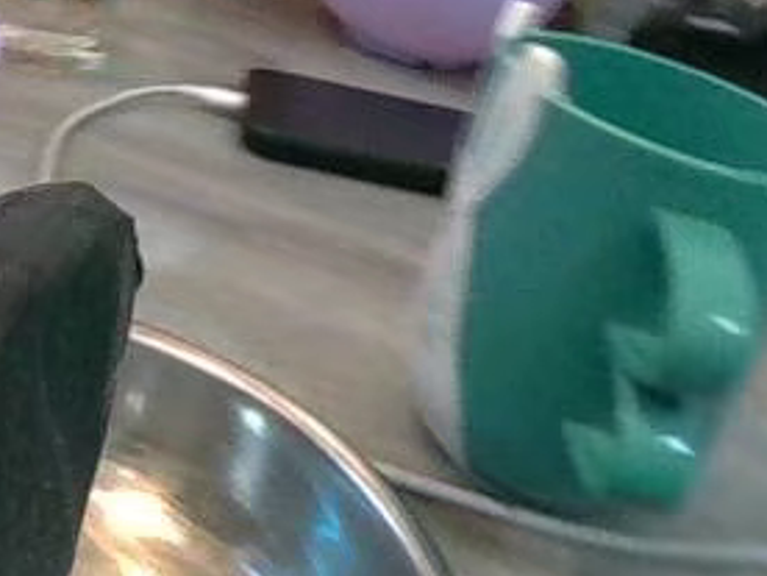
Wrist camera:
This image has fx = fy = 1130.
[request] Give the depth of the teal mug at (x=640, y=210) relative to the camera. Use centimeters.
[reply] Approx. 21.7 cm
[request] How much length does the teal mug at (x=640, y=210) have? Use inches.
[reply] Approx. 4.4 in
